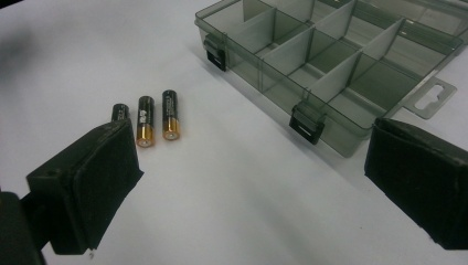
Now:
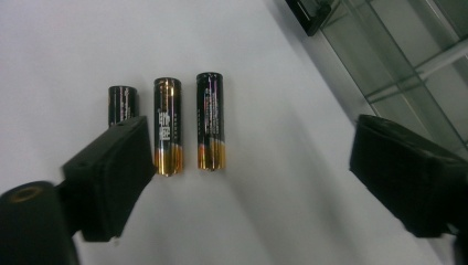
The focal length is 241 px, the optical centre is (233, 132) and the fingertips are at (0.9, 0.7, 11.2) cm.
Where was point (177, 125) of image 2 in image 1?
[150, 116]
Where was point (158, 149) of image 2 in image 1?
[138, 128]
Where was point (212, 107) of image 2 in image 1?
[170, 103]
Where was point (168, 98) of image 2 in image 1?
[146, 104]
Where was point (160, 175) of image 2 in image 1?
[140, 139]
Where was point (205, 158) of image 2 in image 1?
[166, 127]
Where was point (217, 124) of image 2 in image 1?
[173, 110]
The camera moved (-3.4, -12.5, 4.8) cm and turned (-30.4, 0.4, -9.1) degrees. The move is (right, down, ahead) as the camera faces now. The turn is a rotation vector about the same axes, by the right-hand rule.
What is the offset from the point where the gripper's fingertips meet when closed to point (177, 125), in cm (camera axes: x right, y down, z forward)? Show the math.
Same point in image 1: (150, 116)
Lens distortion: small
Without the rotation = (150, 116) rotated by (30.4, -0.4, 9.1) degrees = (145, -49)
Shift in y = -49 - 125 = -174 px
Pixels from centre = -49 - 132 = -181 px
Depth = (focal length · move down - pixels from centre · move ahead) / shift = (241 · (-12.5) - (-181) · 4.8) / (-174) = (-3012.5 - (-868.8)) / (-174) = -2143.7 / (-174) = 12.3 cm
Right of the camera = (x - centre x) · depth / focal length = (177 - 233) · 12.3 / 241 = -2.9 cm
Down from the camera = (y - centre y) · depth / focal length = (125 - 132) · 12.3 / 241 = -0.4 cm
From the fingertips = (right, down, depth) - fingertips = (-2.9, -0.4, 12.3) - (0.9, 0.7, 11.2) = (-3.8, -1.1, 1.1) cm
Would closing now pinch that exact spot? maybe
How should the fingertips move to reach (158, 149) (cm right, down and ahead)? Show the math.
Same point in image 1: (138, 128)
Lens distortion: small
Without the rotation = (138, 128) rotated by (30.4, -0.4, 9.1) degrees = (131, -34)
Shift in y = -34 - 149 = -183 px
Pixels from centre = -34 - 132 = -166 px
Depth = (focal length · move down - pixels from centre · move ahead) / shift = (241 · (-12.5) - (-166) · 4.8) / (-183) = (-3012.5 - (-796.8)) / (-183) = -2215.7 / (-183) = 12.1 cm
Right of the camera = (x - centre x) · depth / focal length = (158 - 233) · 12.1 / 241 = -3.8 cm
Down from the camera = (y - centre y) · depth / focal length = (149 - 132) · 12.1 / 241 = 0.9 cm
From the fingertips = (right, down, depth) - fingertips = (-3.8, 0.9, 12.1) - (0.9, 0.7, 11.2) = (-4.7, 0.2, 0.9) cm
Would closing now pinch that exact spot? maybe
